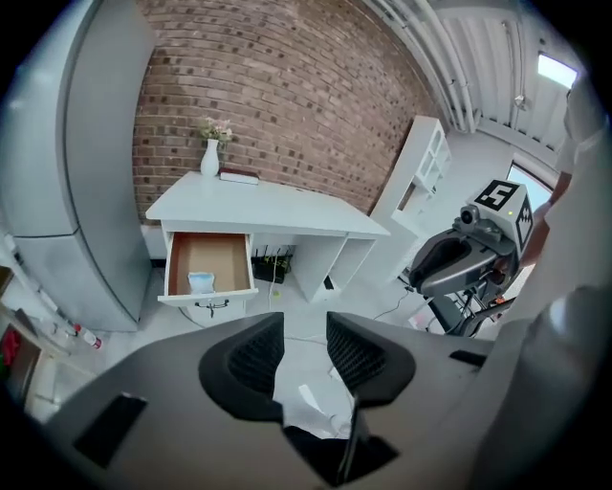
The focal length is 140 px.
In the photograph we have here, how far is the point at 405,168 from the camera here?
1289 mm

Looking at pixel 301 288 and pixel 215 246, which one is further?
pixel 301 288

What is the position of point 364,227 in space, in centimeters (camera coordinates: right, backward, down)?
(37.3, -86.8, -10.6)

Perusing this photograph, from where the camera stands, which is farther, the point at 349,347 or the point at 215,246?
the point at 215,246

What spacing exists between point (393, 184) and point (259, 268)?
1.707m

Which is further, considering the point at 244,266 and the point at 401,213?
the point at 401,213

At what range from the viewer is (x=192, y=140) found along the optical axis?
2.048 ft

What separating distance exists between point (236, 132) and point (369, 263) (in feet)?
6.179

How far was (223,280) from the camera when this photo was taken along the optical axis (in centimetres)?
55.6

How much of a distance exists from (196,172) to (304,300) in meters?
1.252

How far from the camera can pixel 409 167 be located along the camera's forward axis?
4.110 feet

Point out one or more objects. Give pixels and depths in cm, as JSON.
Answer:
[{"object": "vase", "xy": [208, 158], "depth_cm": 66.6}, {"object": "white shelf", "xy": [425, 168], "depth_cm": 127.5}, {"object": "drawer", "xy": [225, 257], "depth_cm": 60.5}]

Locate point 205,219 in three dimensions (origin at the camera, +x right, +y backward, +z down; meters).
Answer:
(-0.309, -0.388, -0.075)

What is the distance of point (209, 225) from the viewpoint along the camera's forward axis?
40.8 centimetres

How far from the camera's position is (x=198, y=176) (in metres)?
0.672

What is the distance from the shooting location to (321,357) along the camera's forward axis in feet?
2.733

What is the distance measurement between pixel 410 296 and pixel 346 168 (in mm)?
1901

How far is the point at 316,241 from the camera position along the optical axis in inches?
43.19
